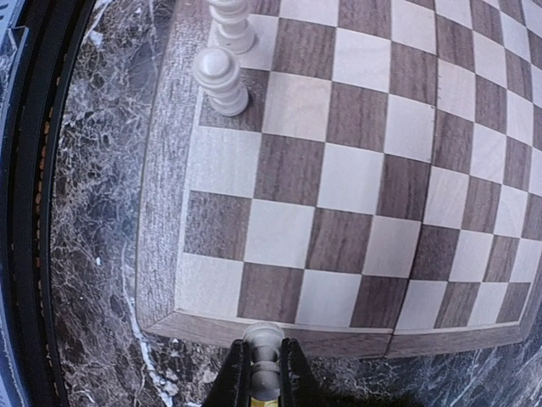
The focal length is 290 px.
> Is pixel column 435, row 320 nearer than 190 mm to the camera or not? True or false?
True.
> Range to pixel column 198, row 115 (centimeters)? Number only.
13
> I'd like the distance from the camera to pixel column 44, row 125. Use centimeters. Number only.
15
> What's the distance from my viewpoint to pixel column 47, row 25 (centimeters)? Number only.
14
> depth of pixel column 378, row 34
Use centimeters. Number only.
12
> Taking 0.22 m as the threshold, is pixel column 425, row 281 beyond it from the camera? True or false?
False.
